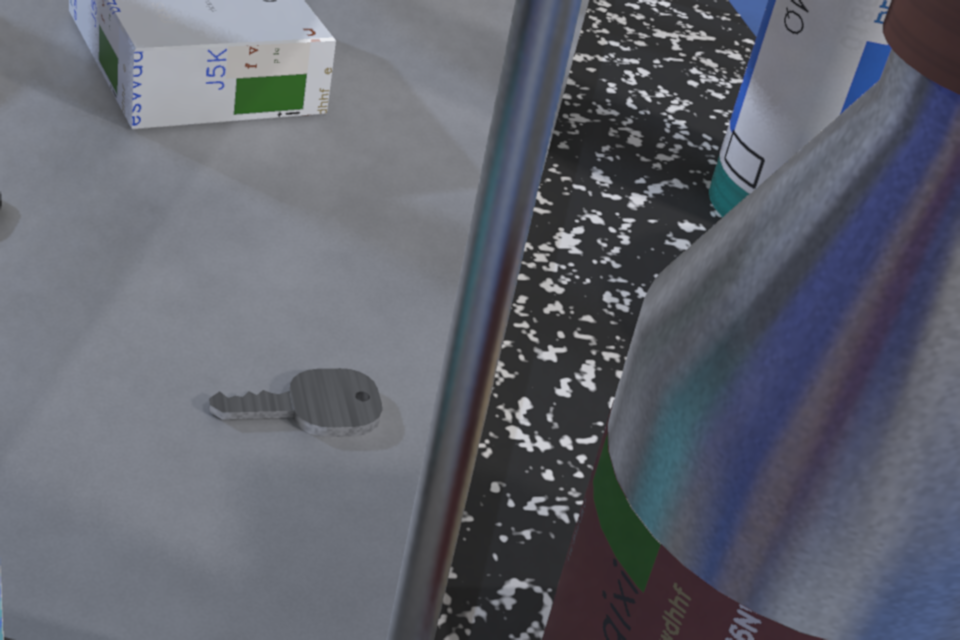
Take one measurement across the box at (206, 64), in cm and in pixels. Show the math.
True size ≈ 8.0 cm
Endpoints: (98, 64), (332, 64)
Size in pixels = 332 - 98 = 234 px
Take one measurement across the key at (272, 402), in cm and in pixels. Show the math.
True size ≈ 4.4 cm
Endpoints: (209, 402), (381, 402)
Size in pixels = 381 - 209 = 172 px
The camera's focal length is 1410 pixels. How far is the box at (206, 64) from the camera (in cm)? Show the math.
Distance = focal length * true size / size in pixels = 1410 * 8.0 / 234 = 48.2 cm
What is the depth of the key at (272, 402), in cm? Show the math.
Distance = focal length * true size / size in pixels = 1410 * 4.4 / 172 = 36.1 cm
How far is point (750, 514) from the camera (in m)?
0.174
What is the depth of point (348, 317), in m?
0.402
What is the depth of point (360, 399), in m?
0.374
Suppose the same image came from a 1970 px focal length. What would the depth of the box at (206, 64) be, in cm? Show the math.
Distance = focal length * true size / size in pixels = 1970 * 8.0 / 234 = 67.4 cm
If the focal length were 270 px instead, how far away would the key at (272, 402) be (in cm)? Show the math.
Distance = focal length * true size / size in pixels = 270 * 4.4 / 172 = 6.9 cm
